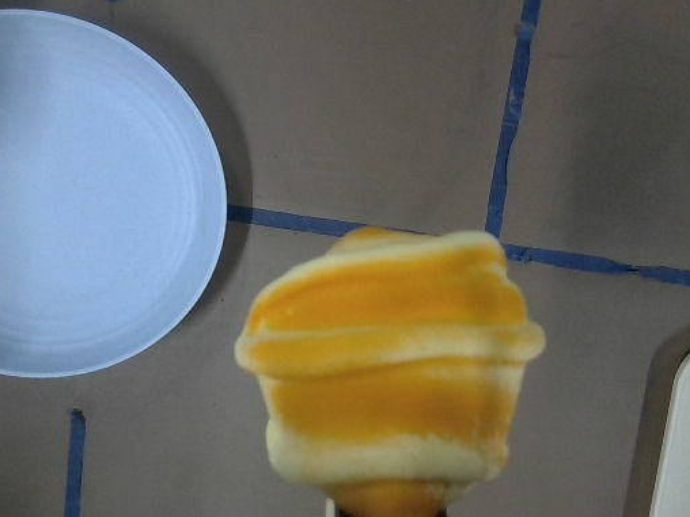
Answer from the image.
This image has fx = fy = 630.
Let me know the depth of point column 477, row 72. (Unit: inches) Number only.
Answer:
14.8
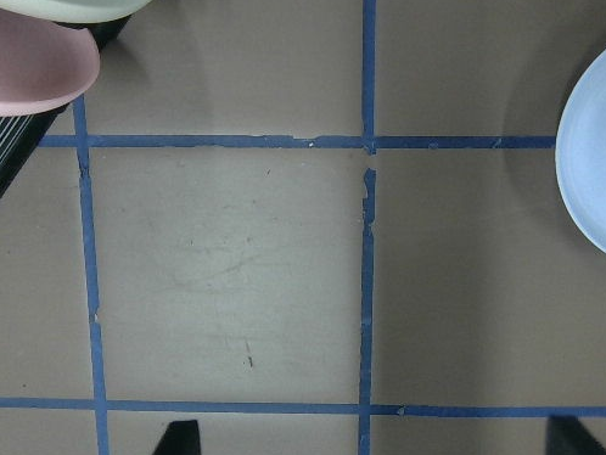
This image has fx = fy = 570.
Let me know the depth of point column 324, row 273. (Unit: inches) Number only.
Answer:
19.4
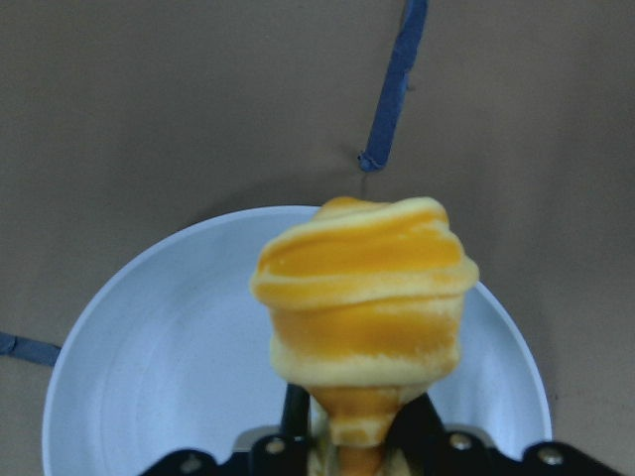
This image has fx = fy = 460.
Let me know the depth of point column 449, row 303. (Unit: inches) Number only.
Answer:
4.8
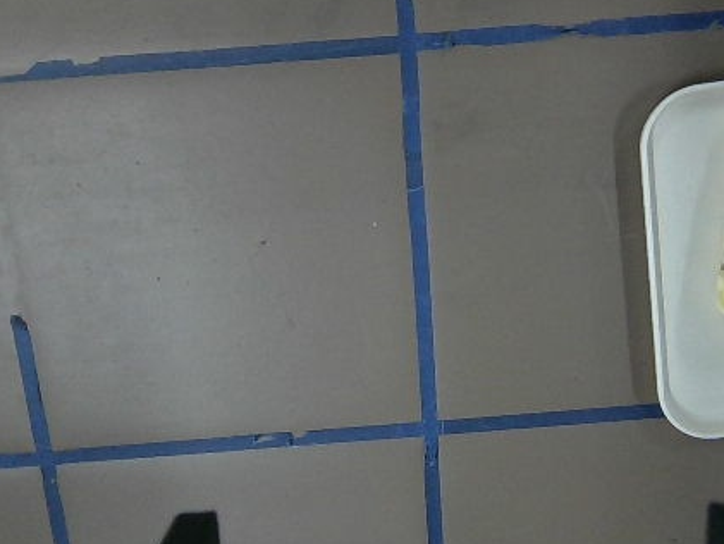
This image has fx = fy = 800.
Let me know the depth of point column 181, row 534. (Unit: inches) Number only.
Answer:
5.5
